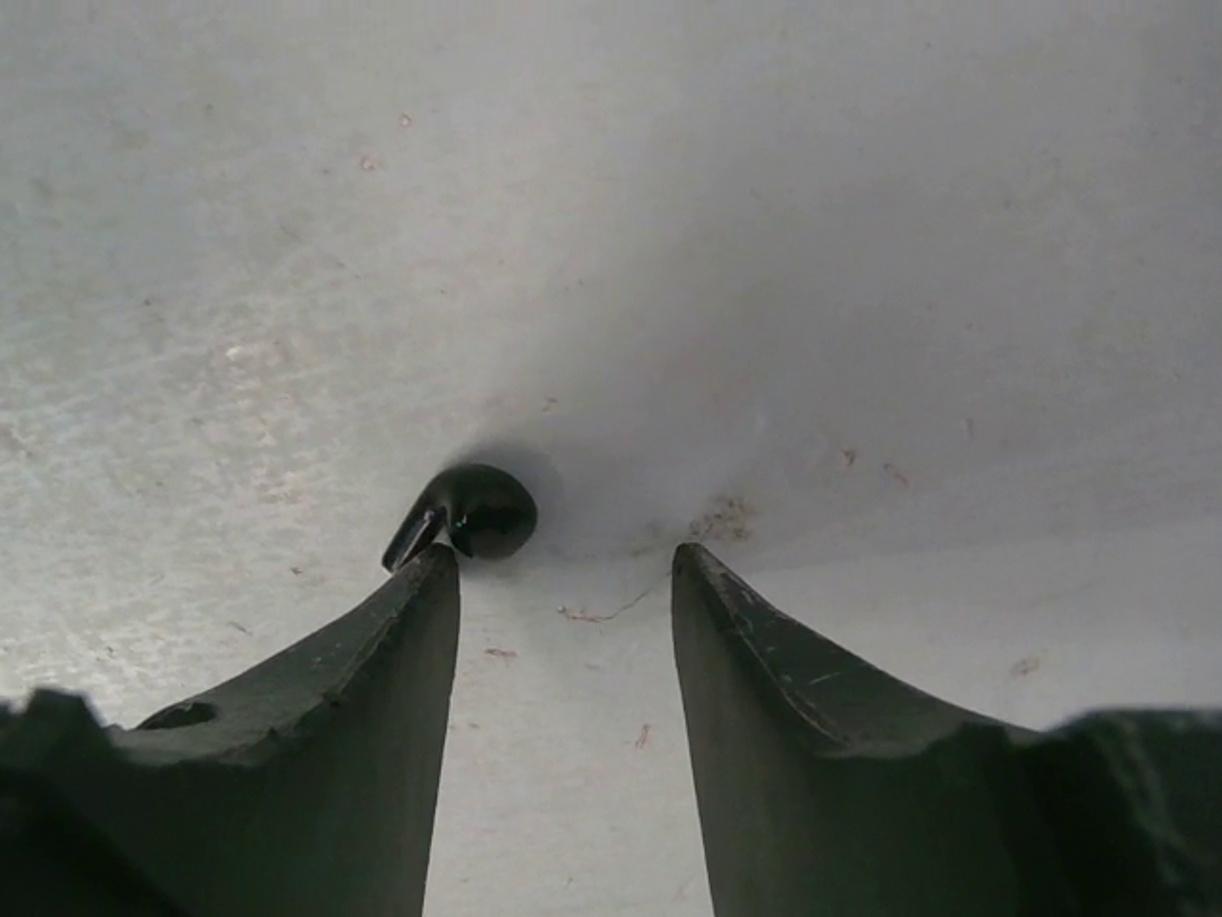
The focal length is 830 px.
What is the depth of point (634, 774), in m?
0.181
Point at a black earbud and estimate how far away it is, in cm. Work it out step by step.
Location: (476, 505)
Opposite edges: (406, 521), (535, 505)
Size in pixels = sqrt((535 - 406)**2 + (521 - 505)**2) = 130 px
Physical size ~ 2.3 cm
Depth = focal length * physical size / size in pixels = 830 * 2.3 / 130 = 14.7 cm
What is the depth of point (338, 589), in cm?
15.6
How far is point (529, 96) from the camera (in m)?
0.112
